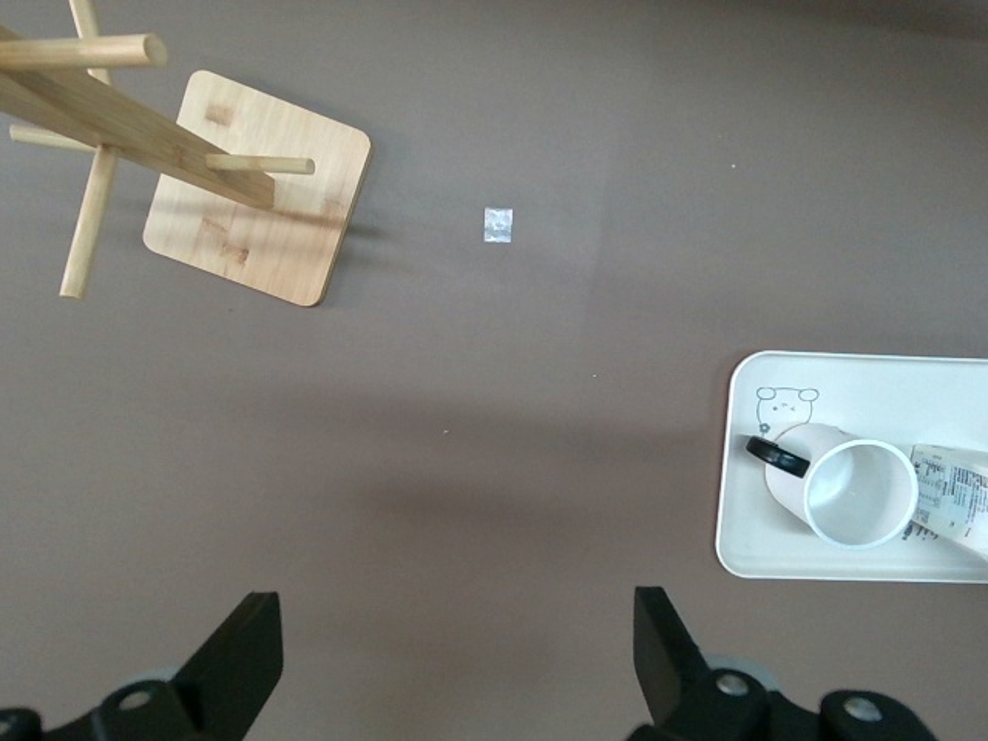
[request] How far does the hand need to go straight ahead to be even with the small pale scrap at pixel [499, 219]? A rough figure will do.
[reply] Approx. 0.38 metres.
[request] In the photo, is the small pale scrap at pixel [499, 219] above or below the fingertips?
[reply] Above.
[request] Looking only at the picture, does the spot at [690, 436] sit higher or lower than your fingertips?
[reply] Higher.
